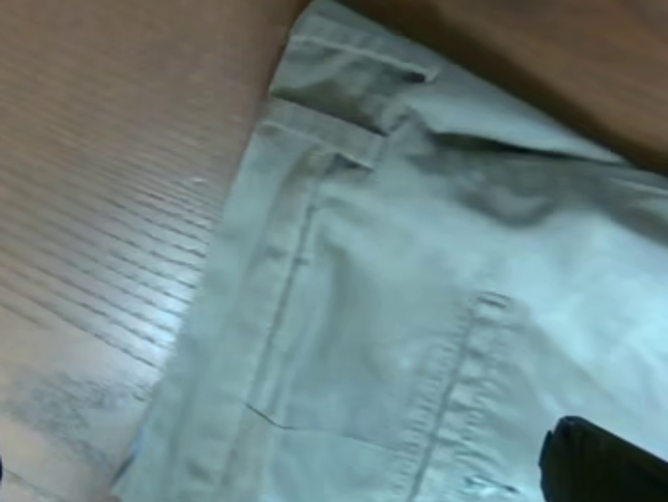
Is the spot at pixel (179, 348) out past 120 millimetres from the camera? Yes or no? yes
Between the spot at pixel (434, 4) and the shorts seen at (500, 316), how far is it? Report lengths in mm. around 118 millimetres
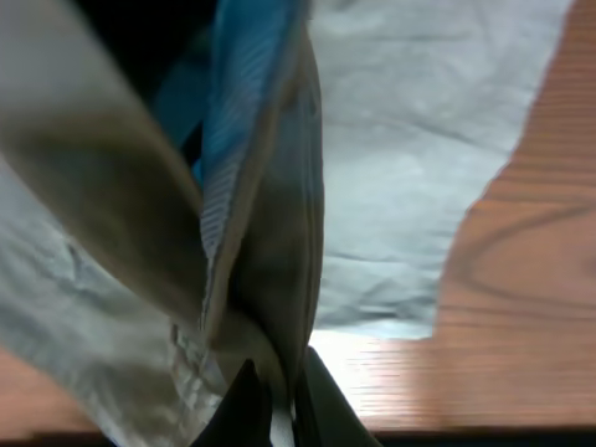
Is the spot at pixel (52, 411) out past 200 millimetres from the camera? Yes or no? yes
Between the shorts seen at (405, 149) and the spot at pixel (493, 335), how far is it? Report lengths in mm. around 162 millimetres
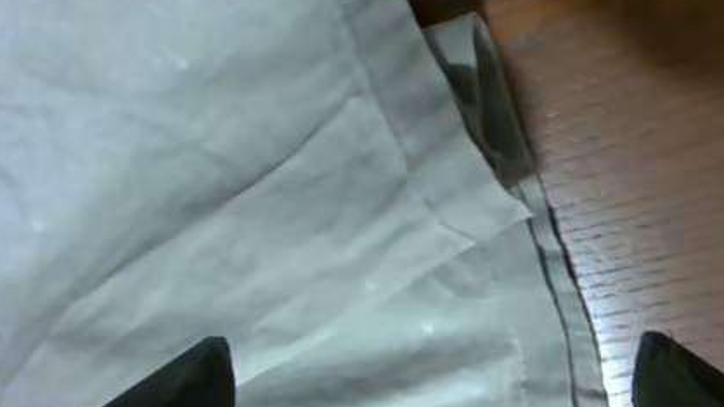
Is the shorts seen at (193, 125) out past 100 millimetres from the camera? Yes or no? yes
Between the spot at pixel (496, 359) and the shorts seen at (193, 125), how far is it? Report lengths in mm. around 124 millimetres
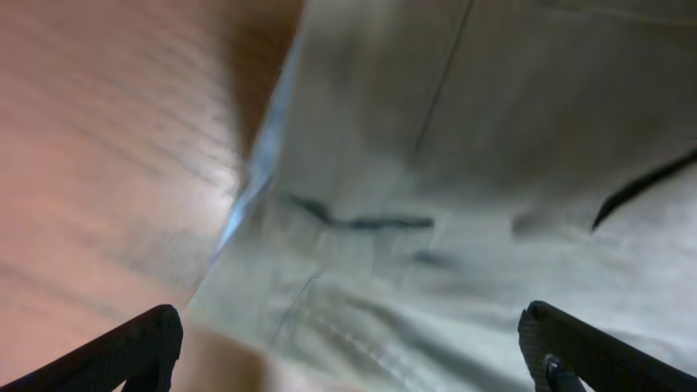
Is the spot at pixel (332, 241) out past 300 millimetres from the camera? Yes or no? no
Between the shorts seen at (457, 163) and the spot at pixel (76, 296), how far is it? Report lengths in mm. around 163 millimetres
